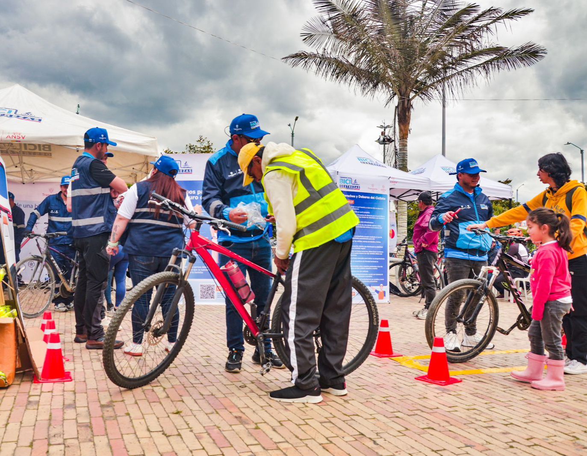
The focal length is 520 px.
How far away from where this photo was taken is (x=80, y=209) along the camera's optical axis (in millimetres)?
5449

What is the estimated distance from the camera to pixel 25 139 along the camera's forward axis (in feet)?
30.8

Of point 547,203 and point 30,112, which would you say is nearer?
point 547,203

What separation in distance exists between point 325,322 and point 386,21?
1507cm

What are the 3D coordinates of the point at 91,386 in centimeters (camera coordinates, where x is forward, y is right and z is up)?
(406, -159, -124)

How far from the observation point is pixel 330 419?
11.3ft

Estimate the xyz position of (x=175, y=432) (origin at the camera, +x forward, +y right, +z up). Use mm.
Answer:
(3113, -712, -1230)

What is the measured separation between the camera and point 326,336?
394 centimetres

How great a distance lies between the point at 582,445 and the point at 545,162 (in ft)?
9.75

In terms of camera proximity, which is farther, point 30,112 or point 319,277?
point 30,112

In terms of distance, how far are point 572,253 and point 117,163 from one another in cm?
1037

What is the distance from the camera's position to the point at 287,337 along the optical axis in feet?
12.4

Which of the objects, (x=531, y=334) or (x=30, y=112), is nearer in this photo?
(x=531, y=334)

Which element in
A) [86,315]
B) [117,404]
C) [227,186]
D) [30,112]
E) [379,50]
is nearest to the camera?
[117,404]

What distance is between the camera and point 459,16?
1677 centimetres

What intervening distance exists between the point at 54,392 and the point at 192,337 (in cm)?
259

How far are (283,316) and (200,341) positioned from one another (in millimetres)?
2633

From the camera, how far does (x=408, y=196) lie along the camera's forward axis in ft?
53.4

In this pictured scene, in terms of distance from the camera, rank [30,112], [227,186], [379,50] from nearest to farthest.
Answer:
[227,186]
[30,112]
[379,50]

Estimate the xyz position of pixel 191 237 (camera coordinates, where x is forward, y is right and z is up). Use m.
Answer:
(4.21, -0.83, -0.08)

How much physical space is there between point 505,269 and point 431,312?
1.11 metres

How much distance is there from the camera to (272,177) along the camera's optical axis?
12.0 ft

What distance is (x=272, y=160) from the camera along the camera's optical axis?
377cm
